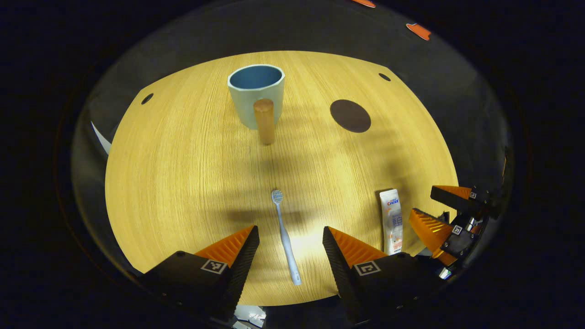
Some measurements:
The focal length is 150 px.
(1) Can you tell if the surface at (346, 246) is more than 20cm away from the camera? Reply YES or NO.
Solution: NO
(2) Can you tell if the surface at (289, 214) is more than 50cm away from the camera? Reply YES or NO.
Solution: NO
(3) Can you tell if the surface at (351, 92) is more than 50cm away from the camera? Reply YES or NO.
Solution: NO
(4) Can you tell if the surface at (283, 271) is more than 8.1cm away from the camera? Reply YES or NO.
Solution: YES
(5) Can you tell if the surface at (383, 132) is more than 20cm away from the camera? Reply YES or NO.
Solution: YES
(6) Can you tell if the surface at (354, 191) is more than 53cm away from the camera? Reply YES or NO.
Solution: NO
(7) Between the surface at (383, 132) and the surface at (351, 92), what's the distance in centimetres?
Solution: 13.9
